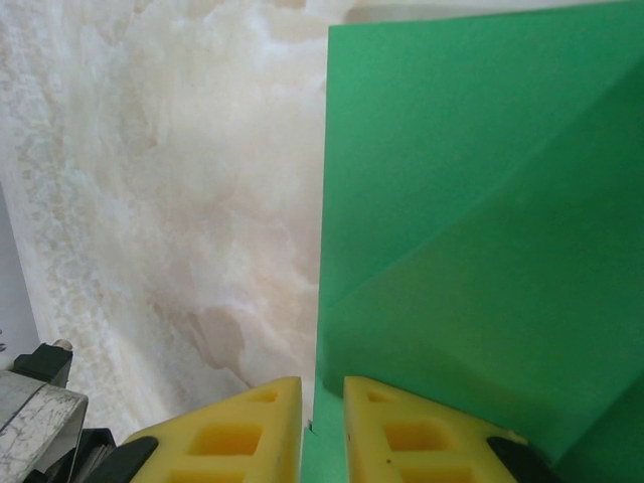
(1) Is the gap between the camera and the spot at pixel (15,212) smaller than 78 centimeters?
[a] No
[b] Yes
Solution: b
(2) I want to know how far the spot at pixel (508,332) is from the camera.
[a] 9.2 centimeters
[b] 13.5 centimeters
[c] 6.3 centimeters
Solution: c
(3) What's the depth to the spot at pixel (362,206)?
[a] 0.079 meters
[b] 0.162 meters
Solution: a
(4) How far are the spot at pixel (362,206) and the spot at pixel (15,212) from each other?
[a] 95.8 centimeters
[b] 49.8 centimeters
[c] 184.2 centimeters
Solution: b
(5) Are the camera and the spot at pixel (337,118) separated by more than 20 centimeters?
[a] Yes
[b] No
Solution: b
